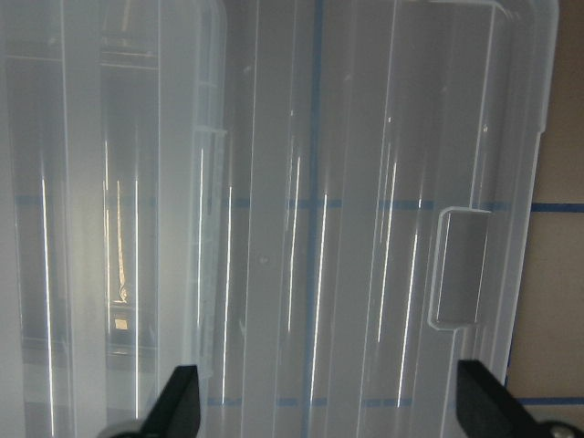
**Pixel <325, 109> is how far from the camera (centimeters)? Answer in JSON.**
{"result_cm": 45.0}

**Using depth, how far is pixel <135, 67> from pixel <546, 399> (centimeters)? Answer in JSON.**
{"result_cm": 60.7}

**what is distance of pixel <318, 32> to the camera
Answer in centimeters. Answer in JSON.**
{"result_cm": 43.6}

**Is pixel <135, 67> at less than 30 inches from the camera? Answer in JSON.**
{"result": true}

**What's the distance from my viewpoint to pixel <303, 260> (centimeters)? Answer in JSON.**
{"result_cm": 47.7}

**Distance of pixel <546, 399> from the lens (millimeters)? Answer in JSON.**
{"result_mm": 517}

